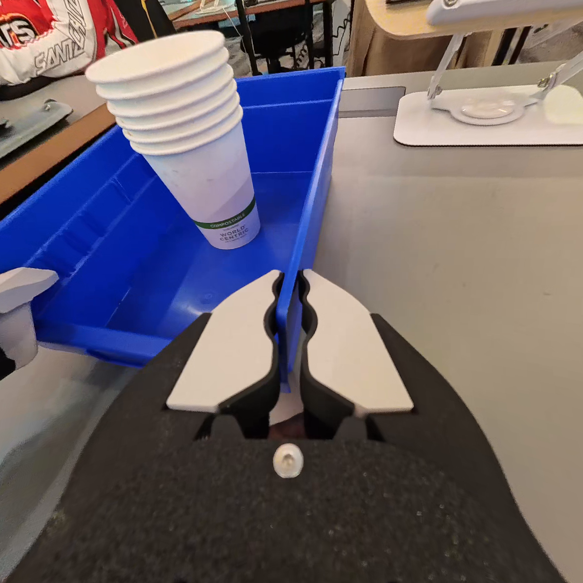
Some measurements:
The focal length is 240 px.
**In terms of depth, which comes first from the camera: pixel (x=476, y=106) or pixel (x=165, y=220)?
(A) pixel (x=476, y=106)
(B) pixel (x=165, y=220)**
B

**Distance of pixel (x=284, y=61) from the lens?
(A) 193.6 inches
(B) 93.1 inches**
B

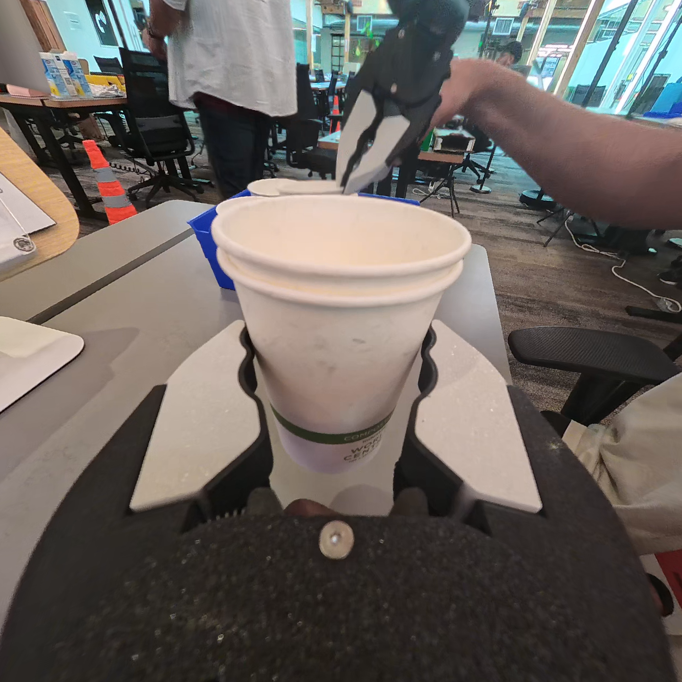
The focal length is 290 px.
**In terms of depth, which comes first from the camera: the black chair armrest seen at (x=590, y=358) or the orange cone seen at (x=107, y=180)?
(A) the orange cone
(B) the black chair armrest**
B

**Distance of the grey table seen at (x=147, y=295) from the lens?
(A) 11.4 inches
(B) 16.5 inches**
B

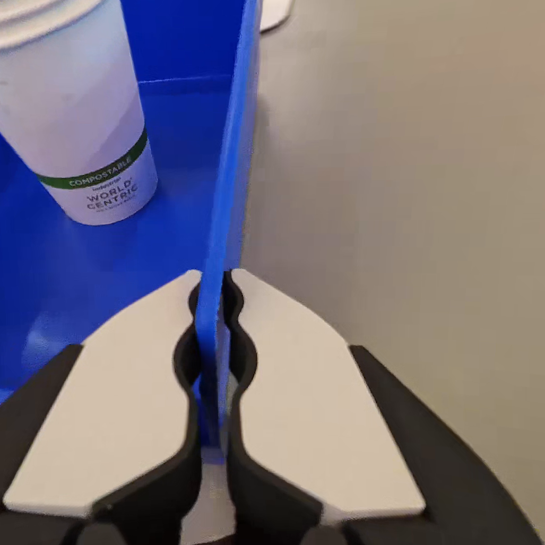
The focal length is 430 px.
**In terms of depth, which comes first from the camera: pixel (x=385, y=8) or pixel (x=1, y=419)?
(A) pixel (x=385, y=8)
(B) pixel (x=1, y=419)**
B

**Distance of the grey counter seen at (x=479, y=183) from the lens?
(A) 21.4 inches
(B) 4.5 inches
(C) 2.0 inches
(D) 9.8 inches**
D

